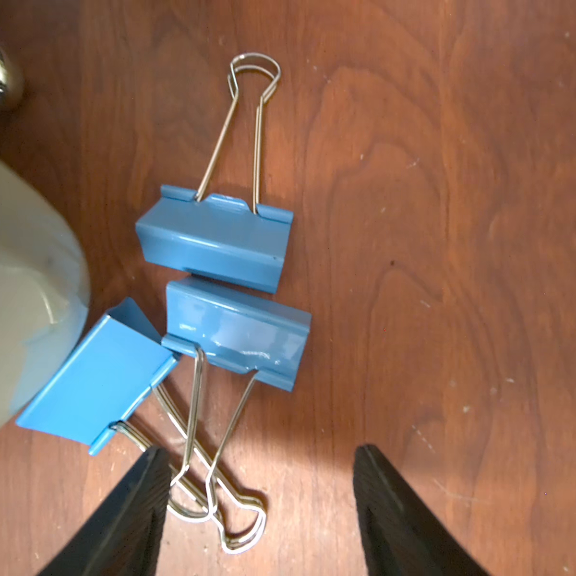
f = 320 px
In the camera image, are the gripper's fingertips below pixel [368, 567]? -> No.
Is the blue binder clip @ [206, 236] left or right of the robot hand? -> Looks like left.
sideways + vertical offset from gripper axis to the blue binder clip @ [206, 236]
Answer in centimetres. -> Go 2.1 centimeters to the left and 5.1 centimeters up.
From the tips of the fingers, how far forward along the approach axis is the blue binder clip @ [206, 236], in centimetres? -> Something like 4.3 centimeters.
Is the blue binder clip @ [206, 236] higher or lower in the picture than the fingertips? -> In the picture, the blue binder clip @ [206, 236] appears higher than the fingertips.
